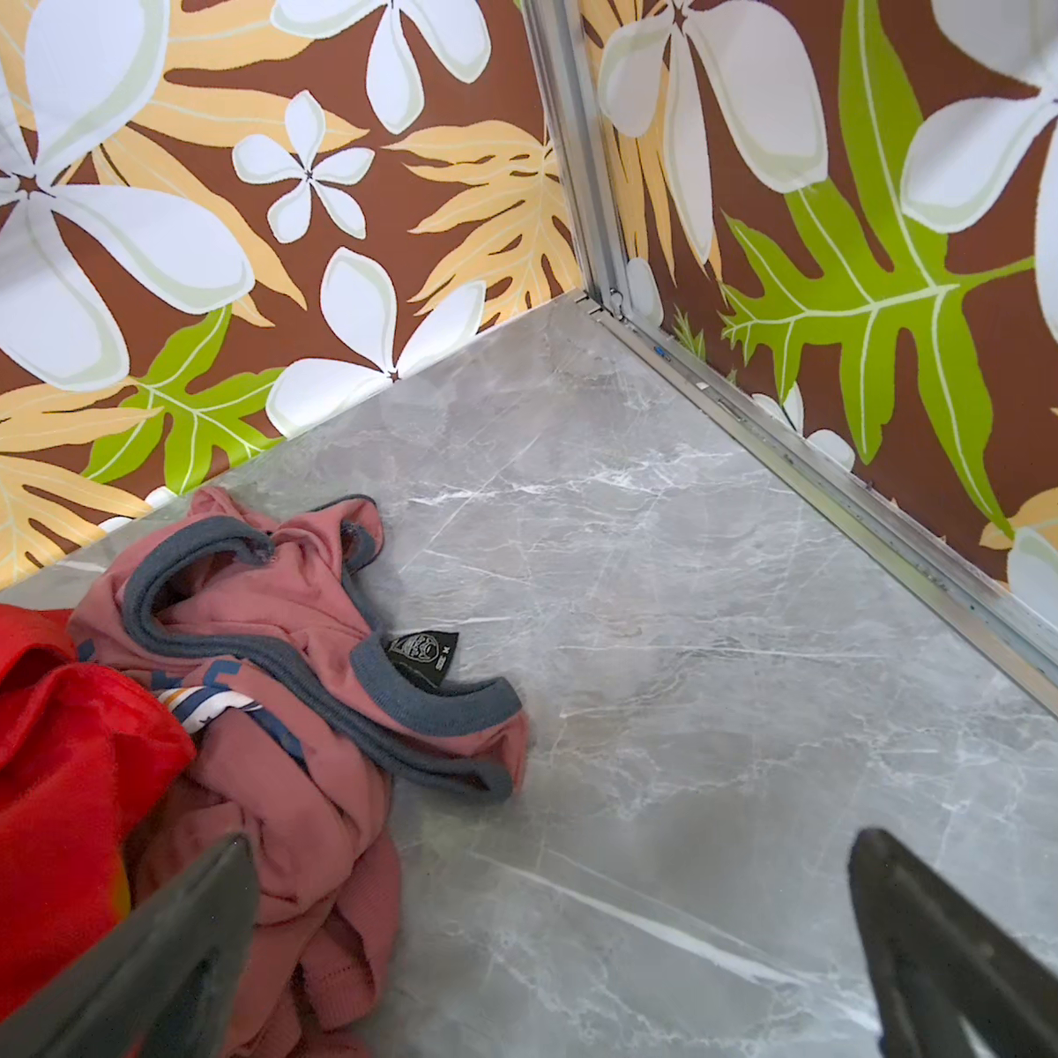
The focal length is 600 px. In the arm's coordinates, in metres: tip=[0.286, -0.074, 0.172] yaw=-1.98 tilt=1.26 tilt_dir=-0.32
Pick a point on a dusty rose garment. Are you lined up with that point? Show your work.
Dusty rose garment: at (228, 604)
Going straight down, the gripper lands at: (678, 1019)
Gap right in the image: about -0.198 m
Gap up in the image: about 0.164 m
Image right, in the arm's axes = (cos(yaw), sin(yaw)) = (cos(-1.98), sin(-1.98)) = (-0.398, -0.917)
Image up, in the arm's axes = (-sin(yaw), cos(yaw)) = (0.917, -0.398)
Move = gap right * image right + gap up * image up = -0.198 * (-0.398, -0.917) + 0.164 * (0.917, -0.398) = (0.229, 0.116) m
Target = tip + move = (0.286, -0.074) + (0.229, 0.116) = (0.515, 0.042) m
Distance to move = sqrt(0.229^2 + 0.116^2) = 0.257 m
Lined up (within 0.02 m)? 0.257 >= 0.02, so no
